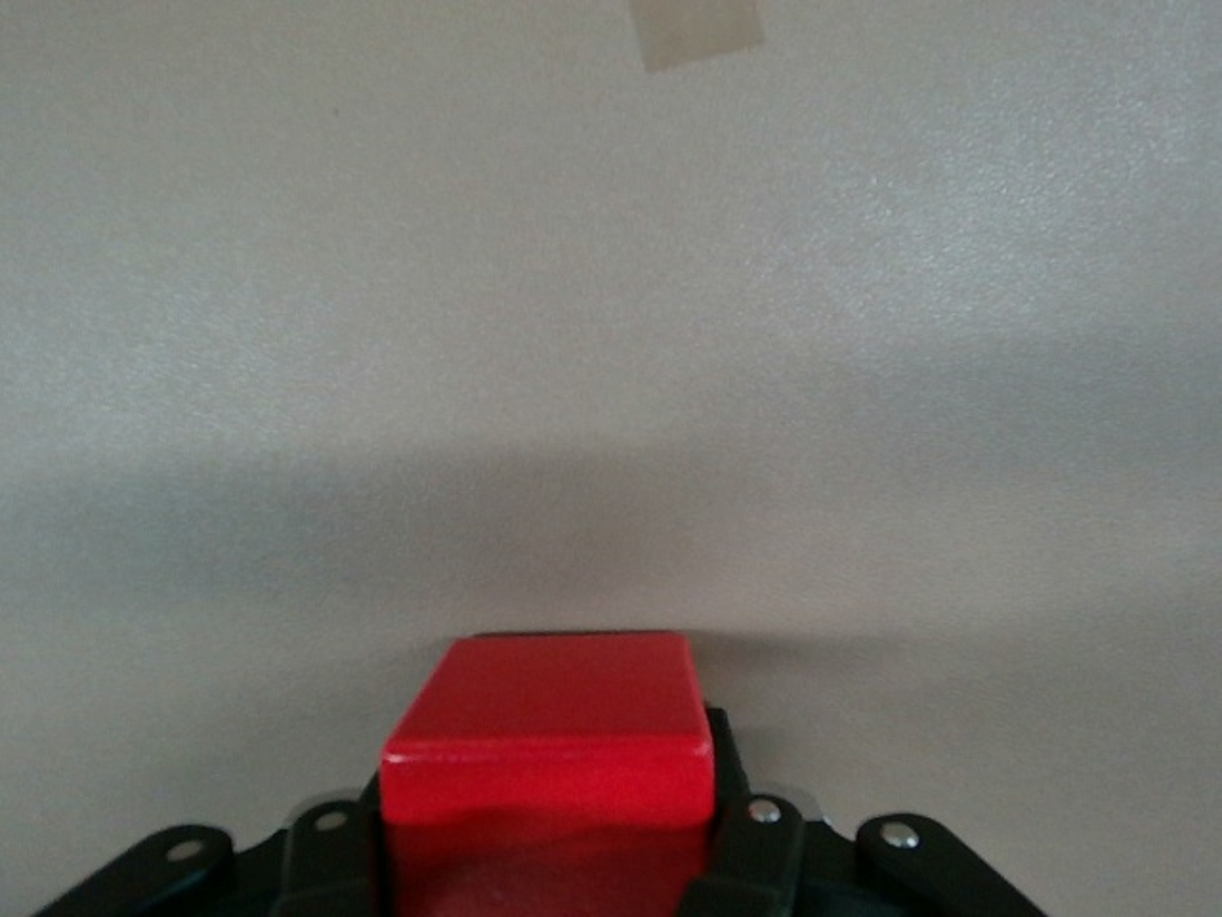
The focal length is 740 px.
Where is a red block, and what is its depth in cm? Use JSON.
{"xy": [548, 759], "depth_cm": 11.0}
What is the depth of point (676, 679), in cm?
13.0
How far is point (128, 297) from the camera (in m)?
0.146
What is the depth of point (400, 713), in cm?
15.3
